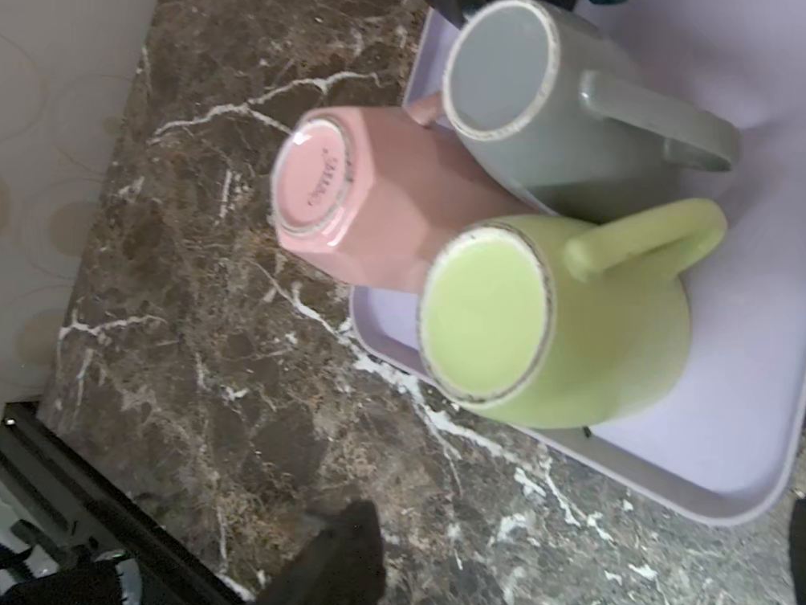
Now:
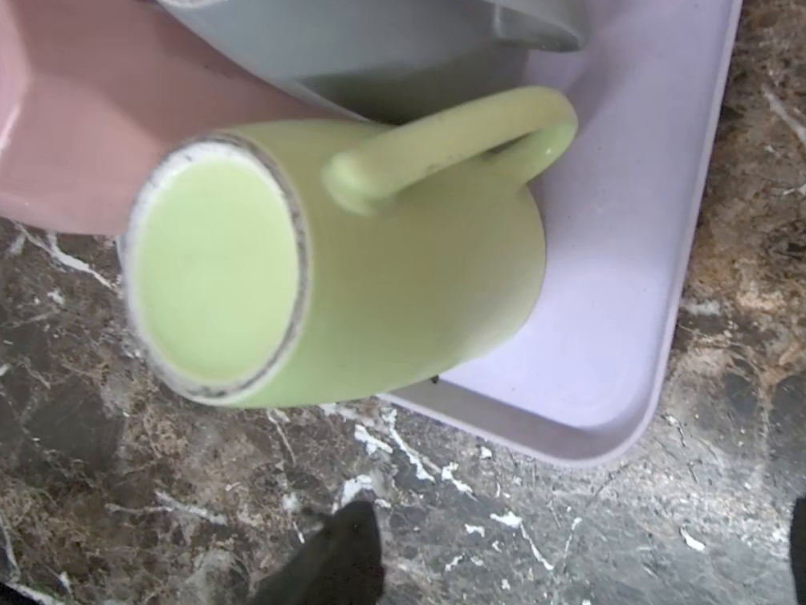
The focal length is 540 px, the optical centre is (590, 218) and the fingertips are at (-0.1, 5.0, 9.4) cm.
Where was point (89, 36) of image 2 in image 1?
[402, 154]
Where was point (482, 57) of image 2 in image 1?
[652, 174]
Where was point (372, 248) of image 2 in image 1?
[587, 307]
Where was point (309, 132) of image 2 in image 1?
[546, 224]
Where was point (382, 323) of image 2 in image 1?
[587, 365]
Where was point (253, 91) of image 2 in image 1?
[487, 193]
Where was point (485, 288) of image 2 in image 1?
[650, 352]
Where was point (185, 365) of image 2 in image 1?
[455, 380]
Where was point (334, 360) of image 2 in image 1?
[556, 388]
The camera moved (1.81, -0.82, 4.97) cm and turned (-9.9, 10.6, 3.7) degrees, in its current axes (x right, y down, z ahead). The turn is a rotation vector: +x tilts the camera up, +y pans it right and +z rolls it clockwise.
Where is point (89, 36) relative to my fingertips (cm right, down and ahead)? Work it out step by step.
Match in image 1: (402, 154)
Lens distortion: small
Without the rotation = (402, 154) rotated by (9.9, -10.6, -3.7) degrees = (263, 63)
Parallax in x = 263 − 89 = 174 px
Pixels from centre = 263 − 590 = -327 px
Depth = (focal length × move right − pixels from centre × move ahead) ÷ parallax = (540 × 1.81 − (-327) × 4.97) ÷ 174 = (977.4 − (-1625.19)) ÷ 174 = 2602.59 ÷ 174 = 15.0 cm
Right of the camera ≈ -14.0 cm
Down from the camera ≈ -4.7 cm
From the fingertips = (right, down, depth) − fingertips = (-14.0, -4.7, 15.0) − (-0.1, 5.0, 9.4) = (-13.9, -9.7, 5.6) cm
Between the fingers? no
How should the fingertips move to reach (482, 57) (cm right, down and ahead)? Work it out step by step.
Match in image 1: (652, 174)
Lens distortion: small
Without the rotation = (652, 174) rotated by (9.9, -10.6, -3.7) degrees = (546, 77)
Parallax in x = 546 − 482 = 64 px
Pixels from centre = 546 − 590 = -44 px
Depth = (focal length × move right − pixels from centre × move ahead) ÷ parallax = (540 × 1.81 − (-44) × 4.97) ÷ 64 = (977.4 − (-218.68)) ÷ 64 = 1196.08 ÷ 64 = 18.7 cm
Right of the camera ≈ -3.7 cm
Down from the camera ≈ -5.2 cm
From the fingertips = (right, down, depth) − fingertips = (-3.7, -5.2, 18.7) − (-0.1, 5.0, 9.4) = (-3.6, -10.2, 9.3) cm
Between the fingers? no
